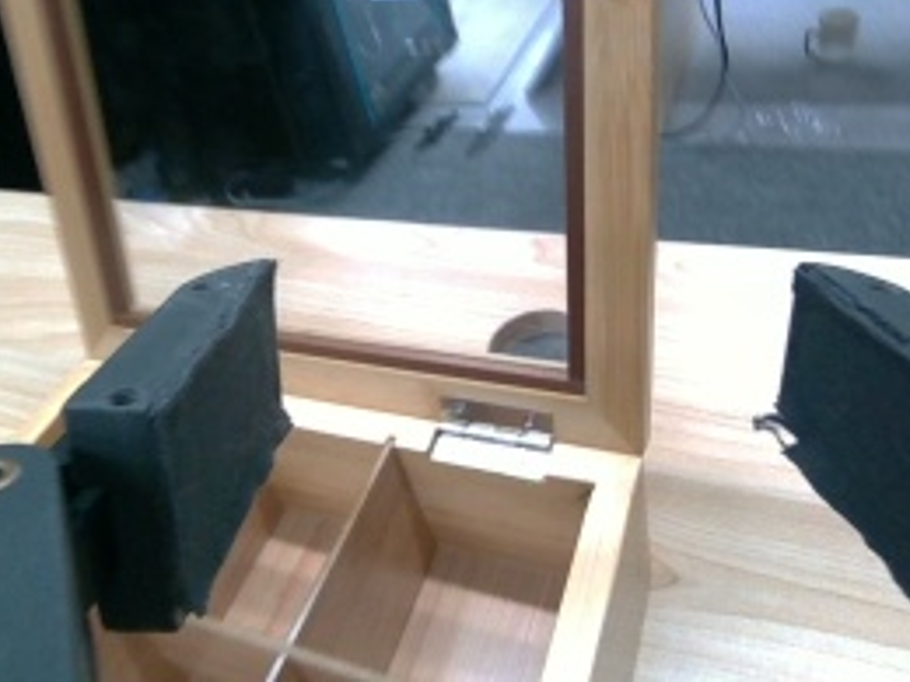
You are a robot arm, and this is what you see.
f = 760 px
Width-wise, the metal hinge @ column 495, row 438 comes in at 2.1 centimetres.
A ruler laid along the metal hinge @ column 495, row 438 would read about 3.8 centimetres.
